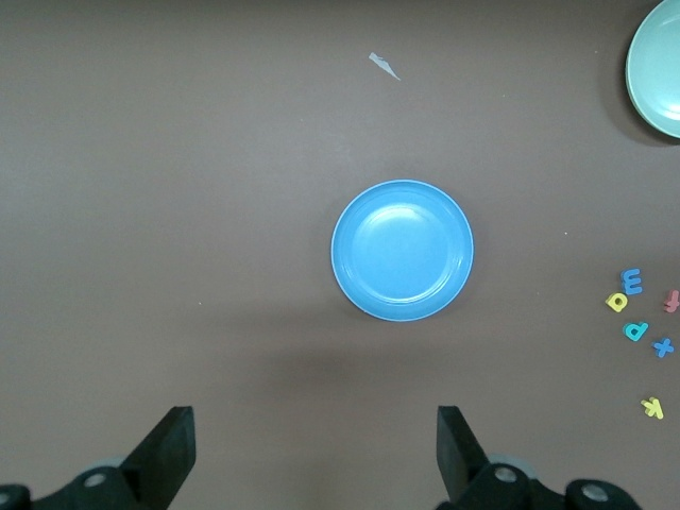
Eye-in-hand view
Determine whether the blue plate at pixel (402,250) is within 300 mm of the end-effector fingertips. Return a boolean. false
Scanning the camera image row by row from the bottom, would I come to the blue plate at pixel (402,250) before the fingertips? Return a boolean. false
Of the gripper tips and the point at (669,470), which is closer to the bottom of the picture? the point at (669,470)
